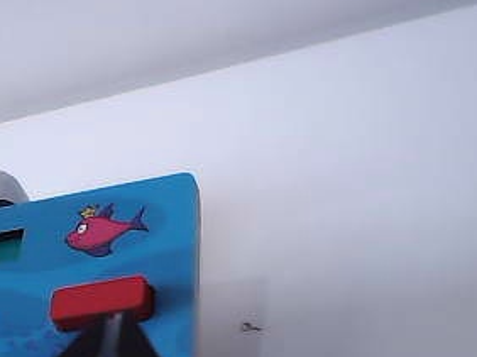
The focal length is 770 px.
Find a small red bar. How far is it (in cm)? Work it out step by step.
Pixel: (102, 298)
Endpoints: (50, 310), (152, 295)
Size in pixels = √((152 - 50)² + (310 - 295)²) = 103 px
True size ≈ 3.4 cm
Depth = focal length · true size / size in pixels = 770 · 3.4 / 103 = 25.4 cm
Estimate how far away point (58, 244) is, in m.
0.276
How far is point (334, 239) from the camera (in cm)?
34.2
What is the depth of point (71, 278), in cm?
26.5
